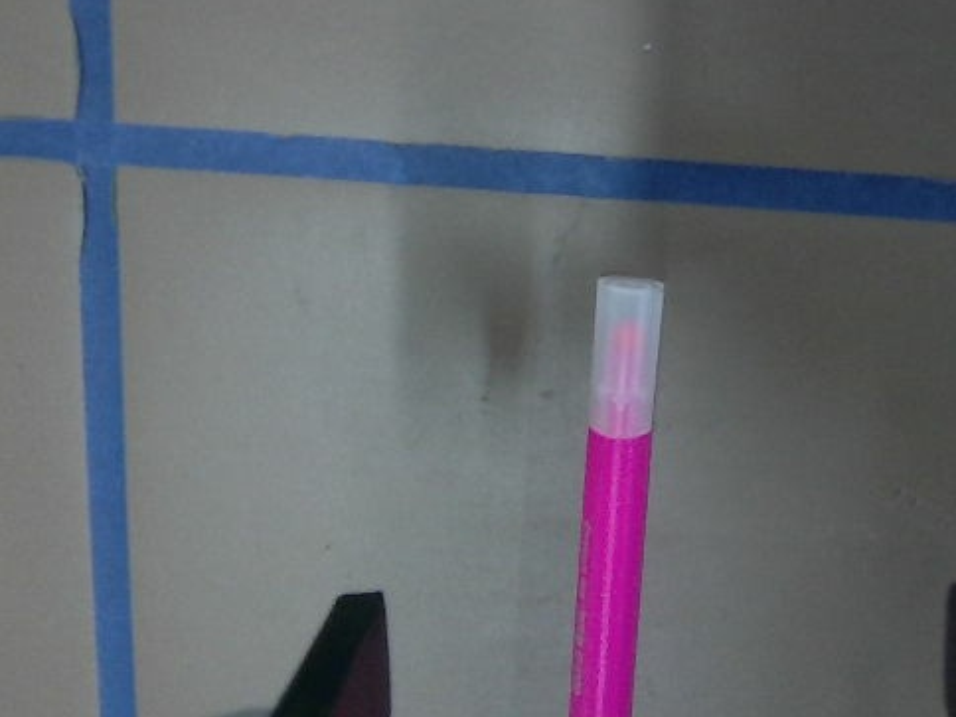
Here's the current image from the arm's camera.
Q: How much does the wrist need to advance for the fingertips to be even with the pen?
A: 2.3 inches
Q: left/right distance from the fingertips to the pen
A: 0.3 inches left
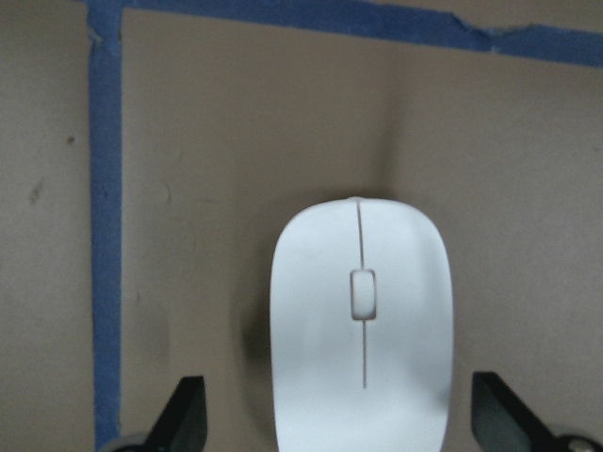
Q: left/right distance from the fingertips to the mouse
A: 0.2 inches right
